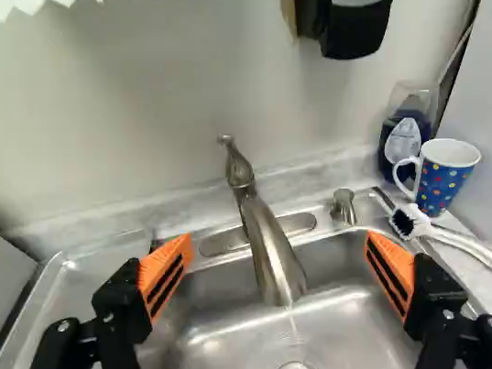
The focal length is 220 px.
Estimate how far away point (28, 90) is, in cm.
31.6
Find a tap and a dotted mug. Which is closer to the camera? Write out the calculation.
Tap: at (280, 276), depth ≈ 21.3 cm
Dotted mug: at (445, 164), depth ≈ 36.2 cm
Comparison: 21.3 < 36.2
Closer: tap
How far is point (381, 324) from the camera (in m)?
0.49
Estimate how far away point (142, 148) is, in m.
0.42
